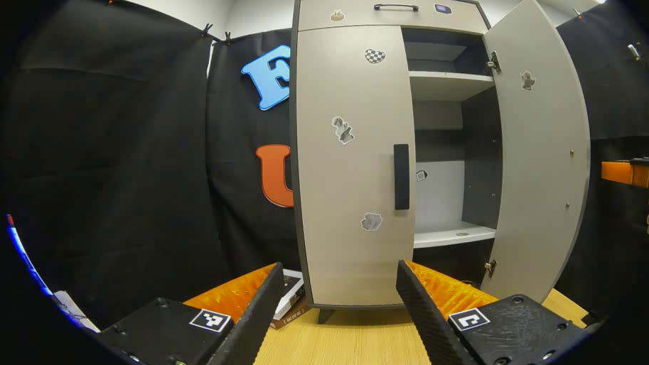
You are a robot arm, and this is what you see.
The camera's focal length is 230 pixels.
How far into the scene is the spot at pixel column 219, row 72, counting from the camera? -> Roughly 89.9 centimeters from the viewpoint.
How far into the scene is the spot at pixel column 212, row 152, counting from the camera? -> Roughly 95.0 centimeters from the viewpoint.
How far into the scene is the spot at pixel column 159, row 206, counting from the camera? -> Roughly 70.7 centimeters from the viewpoint.
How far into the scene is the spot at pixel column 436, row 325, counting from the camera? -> Roughly 7.2 centimeters from the viewpoint.
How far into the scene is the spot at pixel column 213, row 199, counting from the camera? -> Roughly 97.0 centimeters from the viewpoint.
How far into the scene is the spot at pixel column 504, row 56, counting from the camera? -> Roughly 30.2 centimeters from the viewpoint.
